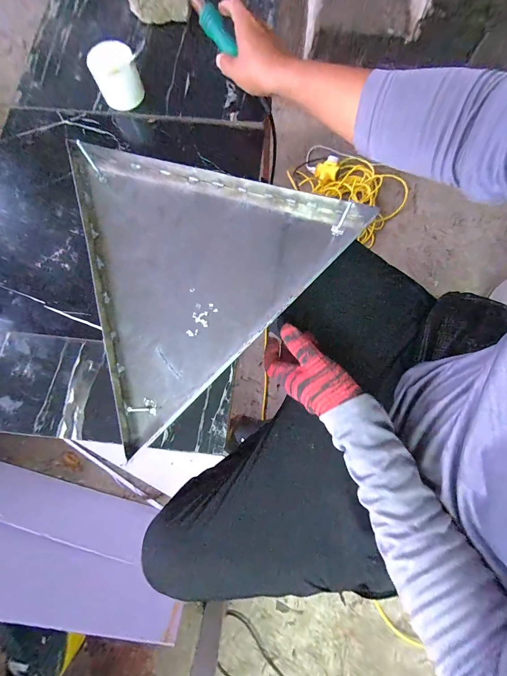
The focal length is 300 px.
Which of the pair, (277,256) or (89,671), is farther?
(89,671)

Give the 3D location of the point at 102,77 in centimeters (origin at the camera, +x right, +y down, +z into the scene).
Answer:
(-22.4, -38.8, 44.0)

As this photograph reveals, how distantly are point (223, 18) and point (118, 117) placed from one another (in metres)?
0.210

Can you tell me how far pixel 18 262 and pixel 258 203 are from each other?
358mm

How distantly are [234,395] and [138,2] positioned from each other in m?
0.881

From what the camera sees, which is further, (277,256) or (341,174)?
(341,174)

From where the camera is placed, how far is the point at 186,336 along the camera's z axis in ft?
1.297

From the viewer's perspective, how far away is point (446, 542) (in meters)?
0.281

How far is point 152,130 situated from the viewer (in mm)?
465

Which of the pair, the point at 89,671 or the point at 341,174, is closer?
the point at 89,671

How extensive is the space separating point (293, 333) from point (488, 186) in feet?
0.801

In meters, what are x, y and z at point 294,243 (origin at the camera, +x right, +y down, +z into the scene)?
(0.060, -0.137, 0.430)

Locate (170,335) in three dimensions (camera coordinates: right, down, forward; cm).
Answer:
(-11.1, -0.3, 39.7)

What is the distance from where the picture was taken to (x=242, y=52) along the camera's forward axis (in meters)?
0.399

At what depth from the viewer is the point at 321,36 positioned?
47.68 inches

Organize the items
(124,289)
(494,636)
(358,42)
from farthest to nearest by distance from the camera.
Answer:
(358,42), (124,289), (494,636)

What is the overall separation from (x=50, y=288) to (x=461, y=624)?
0.580m

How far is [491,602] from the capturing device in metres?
0.268

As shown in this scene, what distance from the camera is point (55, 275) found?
16.50 inches

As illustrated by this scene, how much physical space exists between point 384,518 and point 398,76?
1.530 feet

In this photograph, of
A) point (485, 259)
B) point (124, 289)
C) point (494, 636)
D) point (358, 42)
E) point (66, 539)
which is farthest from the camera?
point (358, 42)

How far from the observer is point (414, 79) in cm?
31.8

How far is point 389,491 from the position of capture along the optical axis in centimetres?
29.3
